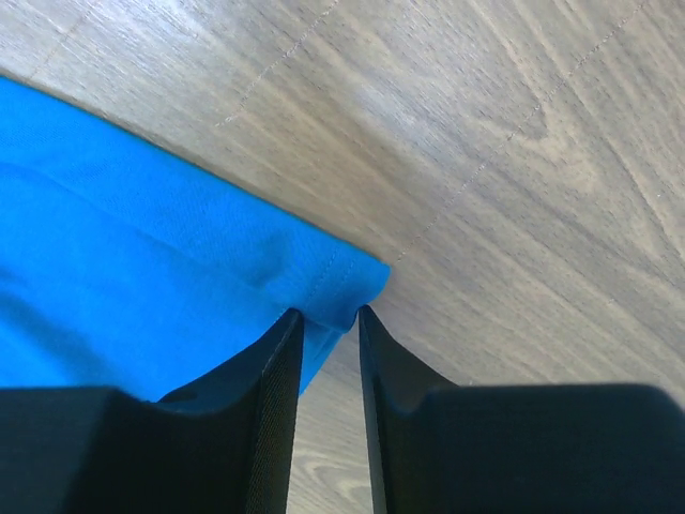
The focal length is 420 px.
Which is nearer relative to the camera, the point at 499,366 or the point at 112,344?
the point at 112,344

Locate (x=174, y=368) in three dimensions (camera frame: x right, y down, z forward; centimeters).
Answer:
(-6.6, 4.2, 16.4)

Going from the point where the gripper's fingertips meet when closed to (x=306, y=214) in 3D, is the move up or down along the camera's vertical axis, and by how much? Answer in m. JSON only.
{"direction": "up", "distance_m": 0.035}

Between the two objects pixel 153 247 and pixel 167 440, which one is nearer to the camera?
pixel 167 440

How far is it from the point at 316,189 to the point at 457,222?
52mm

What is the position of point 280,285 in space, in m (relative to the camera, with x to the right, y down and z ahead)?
(-0.023, 0.009, 0.152)

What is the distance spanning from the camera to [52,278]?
0.14 metres

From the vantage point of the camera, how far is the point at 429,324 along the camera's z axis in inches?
6.59

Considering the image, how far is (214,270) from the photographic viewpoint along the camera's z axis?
0.15 metres

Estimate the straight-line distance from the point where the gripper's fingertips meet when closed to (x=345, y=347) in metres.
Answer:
0.03

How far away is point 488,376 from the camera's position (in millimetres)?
180

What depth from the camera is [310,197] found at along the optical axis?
14.3 cm

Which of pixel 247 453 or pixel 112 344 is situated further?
pixel 112 344

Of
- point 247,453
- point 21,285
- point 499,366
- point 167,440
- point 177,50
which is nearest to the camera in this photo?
point 167,440

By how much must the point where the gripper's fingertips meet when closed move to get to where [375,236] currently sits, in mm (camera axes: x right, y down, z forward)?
(16, -28, 2)

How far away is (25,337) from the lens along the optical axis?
5.99 inches

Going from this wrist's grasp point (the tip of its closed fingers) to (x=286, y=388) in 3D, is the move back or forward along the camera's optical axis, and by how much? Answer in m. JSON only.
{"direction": "back", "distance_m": 0.041}

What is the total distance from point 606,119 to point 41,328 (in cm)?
21.2

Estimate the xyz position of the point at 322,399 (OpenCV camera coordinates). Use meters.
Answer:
(-0.009, 0.058, 0.176)

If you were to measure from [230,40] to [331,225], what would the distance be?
0.213 feet

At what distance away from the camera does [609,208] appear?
15.5 centimetres

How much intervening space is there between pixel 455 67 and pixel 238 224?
8.6cm

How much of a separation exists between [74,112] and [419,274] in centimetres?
12.4

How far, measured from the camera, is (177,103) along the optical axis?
5.06 inches

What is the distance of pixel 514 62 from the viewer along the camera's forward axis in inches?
5.24

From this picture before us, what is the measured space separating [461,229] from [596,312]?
72 mm

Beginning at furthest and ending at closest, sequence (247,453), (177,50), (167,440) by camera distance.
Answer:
(177,50) > (247,453) > (167,440)
